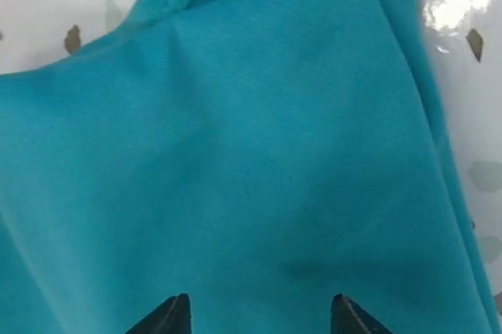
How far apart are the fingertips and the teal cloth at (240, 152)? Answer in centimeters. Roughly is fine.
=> Straight-line range from the fingertips to the teal cloth at (240, 152): 5cm.
